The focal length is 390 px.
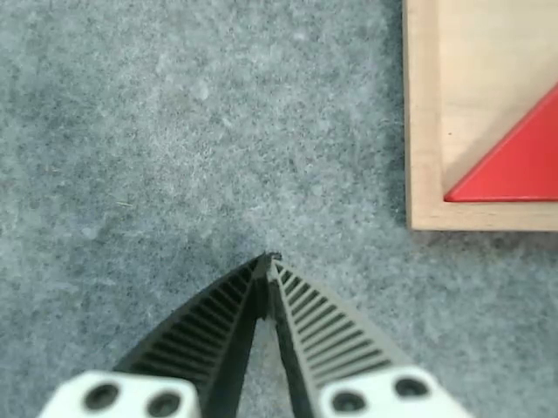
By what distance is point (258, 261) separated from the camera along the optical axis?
12.5cm

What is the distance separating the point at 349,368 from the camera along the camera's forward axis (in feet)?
0.260

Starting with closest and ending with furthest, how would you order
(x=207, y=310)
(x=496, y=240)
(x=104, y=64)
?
(x=207, y=310) → (x=496, y=240) → (x=104, y=64)

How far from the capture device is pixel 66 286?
14.0 cm

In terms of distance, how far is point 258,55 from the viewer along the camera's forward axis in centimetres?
14.3

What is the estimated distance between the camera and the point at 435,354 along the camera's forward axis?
0.126 m

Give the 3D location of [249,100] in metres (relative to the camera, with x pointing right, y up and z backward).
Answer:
(-0.010, 0.040, -0.141)

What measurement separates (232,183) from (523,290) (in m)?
0.101

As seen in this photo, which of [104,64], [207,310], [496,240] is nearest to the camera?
[207,310]

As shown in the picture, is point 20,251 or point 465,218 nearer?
point 465,218

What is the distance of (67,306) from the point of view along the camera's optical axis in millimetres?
139

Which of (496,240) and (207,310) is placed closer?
(207,310)

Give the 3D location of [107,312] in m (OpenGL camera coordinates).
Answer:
(-0.059, -0.035, -0.137)

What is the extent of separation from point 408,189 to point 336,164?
0.083 feet

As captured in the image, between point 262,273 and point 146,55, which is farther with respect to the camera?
point 146,55

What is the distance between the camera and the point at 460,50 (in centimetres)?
13.3

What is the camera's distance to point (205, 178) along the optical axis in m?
0.140

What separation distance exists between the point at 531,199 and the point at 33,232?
168 millimetres

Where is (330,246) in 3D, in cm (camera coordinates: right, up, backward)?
(1.8, -1.2, -13.3)

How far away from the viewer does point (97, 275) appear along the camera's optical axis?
0.139 meters

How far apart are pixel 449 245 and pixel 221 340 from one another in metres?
0.080

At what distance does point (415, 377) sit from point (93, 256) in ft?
0.374
